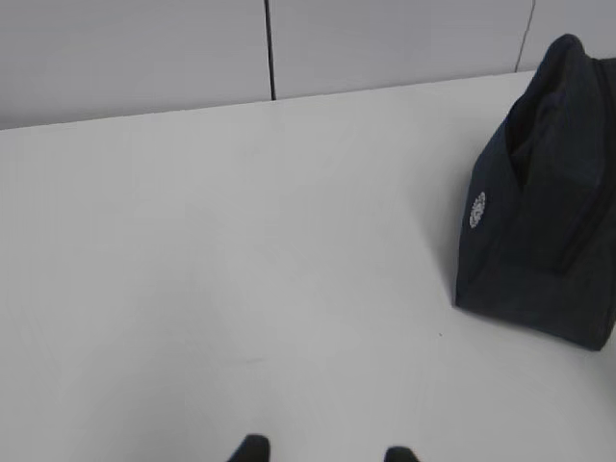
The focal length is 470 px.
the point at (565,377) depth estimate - 31.5 cm
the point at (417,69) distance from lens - 57.4 cm
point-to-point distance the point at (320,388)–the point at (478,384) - 10.3 cm
